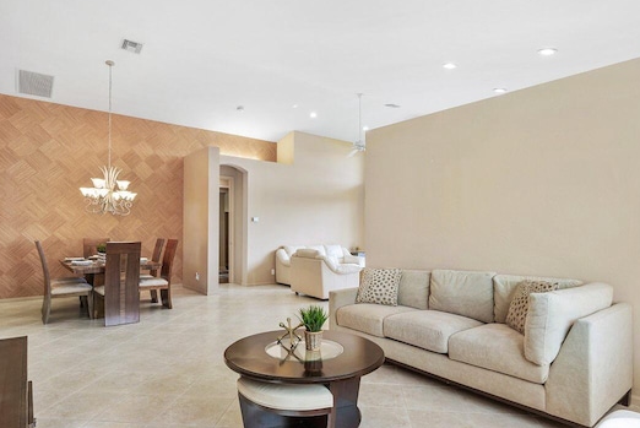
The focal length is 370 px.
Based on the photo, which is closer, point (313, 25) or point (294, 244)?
point (313, 25)

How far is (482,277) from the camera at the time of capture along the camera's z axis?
3.37m

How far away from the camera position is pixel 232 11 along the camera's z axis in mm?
4006

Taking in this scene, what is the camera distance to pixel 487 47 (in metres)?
4.41

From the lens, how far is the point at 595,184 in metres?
2.93

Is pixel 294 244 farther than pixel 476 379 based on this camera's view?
Yes

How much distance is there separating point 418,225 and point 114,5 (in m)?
4.01

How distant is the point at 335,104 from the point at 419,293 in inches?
184

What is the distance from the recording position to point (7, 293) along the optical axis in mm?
5805

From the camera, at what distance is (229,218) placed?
28.0 feet

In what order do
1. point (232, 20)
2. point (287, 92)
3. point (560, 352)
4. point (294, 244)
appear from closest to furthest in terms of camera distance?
point (560, 352), point (232, 20), point (287, 92), point (294, 244)

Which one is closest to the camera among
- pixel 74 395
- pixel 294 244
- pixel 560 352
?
pixel 560 352

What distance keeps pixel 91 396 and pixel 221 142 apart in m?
6.17

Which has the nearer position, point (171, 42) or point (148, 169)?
point (171, 42)

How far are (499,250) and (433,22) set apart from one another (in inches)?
95.7

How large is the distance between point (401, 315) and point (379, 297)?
54cm

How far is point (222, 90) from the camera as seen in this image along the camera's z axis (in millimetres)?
6425

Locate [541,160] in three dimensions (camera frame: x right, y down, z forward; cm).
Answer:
(188, -46, 322)

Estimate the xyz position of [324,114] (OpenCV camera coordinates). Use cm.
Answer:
(8, -204, 776)

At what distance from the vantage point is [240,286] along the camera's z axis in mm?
7921

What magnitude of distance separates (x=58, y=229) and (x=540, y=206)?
7.00 meters

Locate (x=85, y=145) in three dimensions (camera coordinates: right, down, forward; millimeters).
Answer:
(-4141, -1206, 6538)

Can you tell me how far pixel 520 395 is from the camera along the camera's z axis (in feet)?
7.93
